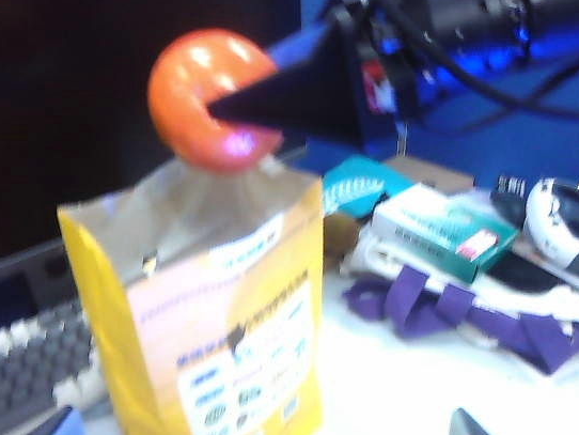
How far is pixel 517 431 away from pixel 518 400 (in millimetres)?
38

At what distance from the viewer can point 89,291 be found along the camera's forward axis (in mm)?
306

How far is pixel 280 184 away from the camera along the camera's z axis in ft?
1.14

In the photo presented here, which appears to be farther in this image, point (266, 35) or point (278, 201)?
point (266, 35)

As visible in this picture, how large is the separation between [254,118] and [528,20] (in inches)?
5.47

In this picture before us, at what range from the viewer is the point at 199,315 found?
27.8cm

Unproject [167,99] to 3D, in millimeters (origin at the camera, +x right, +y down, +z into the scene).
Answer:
(-63, -61, 255)

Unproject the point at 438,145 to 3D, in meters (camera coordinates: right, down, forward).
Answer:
(0.292, -0.140, 0.940)

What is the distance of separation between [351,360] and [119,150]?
335 mm

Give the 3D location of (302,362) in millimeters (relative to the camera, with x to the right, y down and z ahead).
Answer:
(11, 114, 379)

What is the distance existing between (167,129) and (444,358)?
0.42 metres

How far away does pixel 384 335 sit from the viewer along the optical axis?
580 mm

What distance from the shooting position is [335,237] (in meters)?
0.65

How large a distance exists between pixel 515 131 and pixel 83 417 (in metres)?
0.74

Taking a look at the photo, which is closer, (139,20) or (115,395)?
(115,395)

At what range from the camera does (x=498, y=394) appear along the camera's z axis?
492 mm

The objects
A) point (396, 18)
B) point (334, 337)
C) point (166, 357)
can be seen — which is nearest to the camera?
point (396, 18)

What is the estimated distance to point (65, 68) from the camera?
1.398 ft

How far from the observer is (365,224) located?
72.2 centimetres

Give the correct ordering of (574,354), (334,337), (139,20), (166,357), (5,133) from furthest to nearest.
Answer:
(334,337), (574,354), (139,20), (5,133), (166,357)

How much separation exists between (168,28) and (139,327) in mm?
325

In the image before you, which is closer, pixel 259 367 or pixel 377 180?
pixel 259 367

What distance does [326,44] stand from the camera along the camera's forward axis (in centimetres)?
21.9
